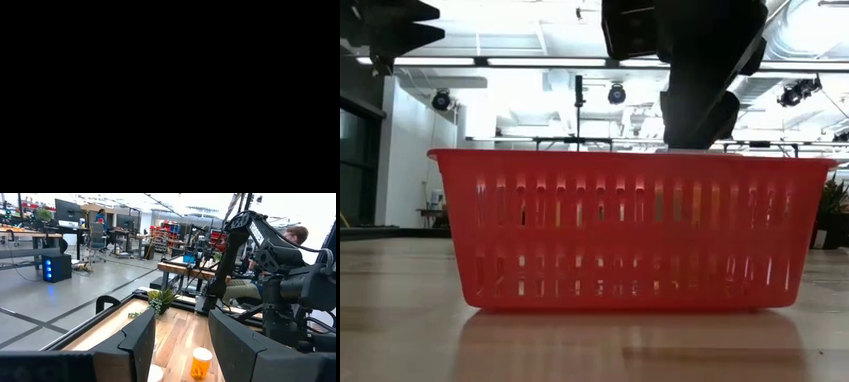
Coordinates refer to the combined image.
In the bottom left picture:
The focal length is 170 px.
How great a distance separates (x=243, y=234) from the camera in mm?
566

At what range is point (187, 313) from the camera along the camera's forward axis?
776 millimetres

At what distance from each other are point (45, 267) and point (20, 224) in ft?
2.907

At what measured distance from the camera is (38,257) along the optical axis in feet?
11.763

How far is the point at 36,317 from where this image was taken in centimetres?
219.7

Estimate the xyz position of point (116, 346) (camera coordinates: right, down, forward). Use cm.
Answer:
(-2.0, 2.1, 6.3)

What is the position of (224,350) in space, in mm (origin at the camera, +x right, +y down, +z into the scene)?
(26, 29, 81)

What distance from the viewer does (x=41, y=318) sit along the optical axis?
2.172 meters

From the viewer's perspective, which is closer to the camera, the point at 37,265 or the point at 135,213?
the point at 37,265

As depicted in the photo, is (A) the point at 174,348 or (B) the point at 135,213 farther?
(B) the point at 135,213

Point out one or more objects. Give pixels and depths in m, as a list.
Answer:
- table (181, 340): 0.579 m

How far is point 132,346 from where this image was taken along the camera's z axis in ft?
0.214

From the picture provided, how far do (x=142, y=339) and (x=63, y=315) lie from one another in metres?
2.688

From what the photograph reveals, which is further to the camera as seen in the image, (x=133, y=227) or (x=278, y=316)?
(x=133, y=227)

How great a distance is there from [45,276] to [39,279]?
0.193 metres

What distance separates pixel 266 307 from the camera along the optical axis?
1.201 feet

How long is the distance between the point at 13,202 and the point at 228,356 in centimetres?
515.6

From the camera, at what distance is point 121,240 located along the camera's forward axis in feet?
19.292
